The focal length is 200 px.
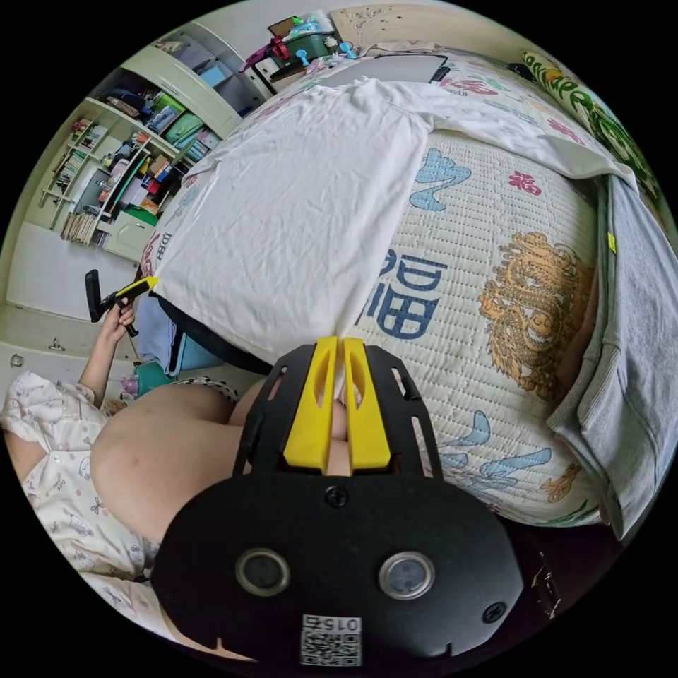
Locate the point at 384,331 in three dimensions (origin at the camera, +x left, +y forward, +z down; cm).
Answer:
(-6.3, 27.2, -2.4)

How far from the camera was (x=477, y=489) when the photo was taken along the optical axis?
9.26 inches

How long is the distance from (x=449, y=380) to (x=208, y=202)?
0.83 m

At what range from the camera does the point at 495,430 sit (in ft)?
0.68

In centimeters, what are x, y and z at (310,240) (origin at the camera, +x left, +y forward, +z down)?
(4.7, 30.3, -18.0)

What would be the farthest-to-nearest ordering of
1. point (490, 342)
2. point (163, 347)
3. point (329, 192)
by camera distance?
point (163, 347) → point (329, 192) → point (490, 342)

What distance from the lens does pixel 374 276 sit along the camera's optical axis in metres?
0.27

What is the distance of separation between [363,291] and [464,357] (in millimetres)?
161

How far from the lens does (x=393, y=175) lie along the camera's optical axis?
267 mm

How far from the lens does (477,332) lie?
226 mm

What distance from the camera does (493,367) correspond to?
8.41 inches

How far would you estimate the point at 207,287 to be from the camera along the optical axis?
1.361 feet

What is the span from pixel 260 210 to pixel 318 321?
31.7 cm

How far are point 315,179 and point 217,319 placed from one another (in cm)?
36.4

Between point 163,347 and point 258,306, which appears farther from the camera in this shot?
point 163,347

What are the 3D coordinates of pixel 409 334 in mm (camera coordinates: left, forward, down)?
(-96, 259, -20)

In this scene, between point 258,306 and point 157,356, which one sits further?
point 157,356

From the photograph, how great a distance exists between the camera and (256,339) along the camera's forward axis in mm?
350

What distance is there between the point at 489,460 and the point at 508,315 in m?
0.20

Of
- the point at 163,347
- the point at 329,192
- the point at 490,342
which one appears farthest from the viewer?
the point at 163,347

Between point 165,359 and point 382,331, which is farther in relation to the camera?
point 165,359

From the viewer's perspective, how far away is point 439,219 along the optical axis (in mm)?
255

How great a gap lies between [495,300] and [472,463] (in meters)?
0.23
